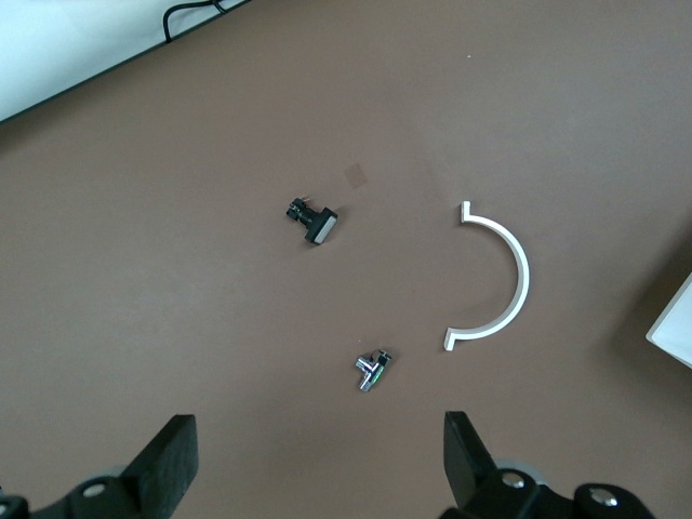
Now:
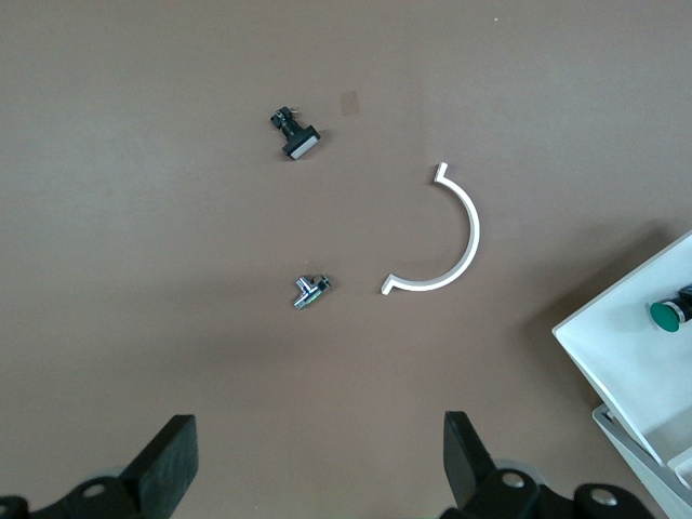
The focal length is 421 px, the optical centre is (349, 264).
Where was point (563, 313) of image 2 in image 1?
[651, 314]
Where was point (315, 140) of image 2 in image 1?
[333, 219]
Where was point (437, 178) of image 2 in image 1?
[464, 218]
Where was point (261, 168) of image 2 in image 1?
[289, 262]
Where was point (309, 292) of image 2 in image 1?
[372, 371]
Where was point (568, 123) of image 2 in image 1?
[576, 124]
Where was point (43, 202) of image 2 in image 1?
[99, 355]
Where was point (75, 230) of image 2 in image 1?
[132, 374]
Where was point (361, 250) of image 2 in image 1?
[411, 312]
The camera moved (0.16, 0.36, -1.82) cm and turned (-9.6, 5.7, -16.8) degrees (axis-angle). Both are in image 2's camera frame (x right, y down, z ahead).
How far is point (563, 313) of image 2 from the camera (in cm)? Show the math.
Match in image 1: (651, 314)
Lens distortion: small
Without the rotation = (651, 314) rotated by (9.6, -5.7, 16.8) degrees = (572, 316)
Shift in x = 572 - 563 = 9 px, too small to triangulate
Depth by eye ≈ 59.5 cm
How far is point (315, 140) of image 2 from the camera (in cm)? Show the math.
Match in image 1: (333, 219)
Lens distortion: small
Without the rotation = (333, 219) rotated by (9.6, -5.7, 16.8) degrees = (315, 137)
Shift in y = 137 - 140 = -3 px, too small to triangulate
Depth by eye ≈ 55.2 cm
